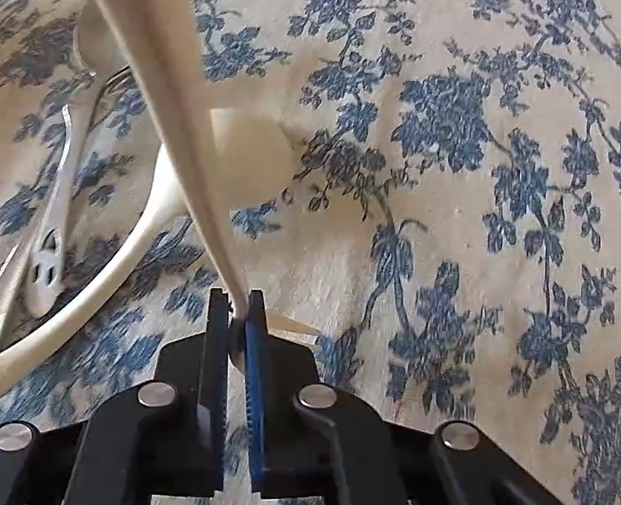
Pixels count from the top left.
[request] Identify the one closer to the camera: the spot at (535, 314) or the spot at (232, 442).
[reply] That's the spot at (232, 442).
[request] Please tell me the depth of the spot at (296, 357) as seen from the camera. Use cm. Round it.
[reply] 10 centimeters from the camera.
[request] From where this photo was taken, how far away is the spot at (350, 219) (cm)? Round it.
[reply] Depth: 18 centimeters.
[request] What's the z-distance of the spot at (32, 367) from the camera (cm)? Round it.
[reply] Looks like 15 centimeters.
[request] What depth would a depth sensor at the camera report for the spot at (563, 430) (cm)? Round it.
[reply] The depth is 15 centimeters.
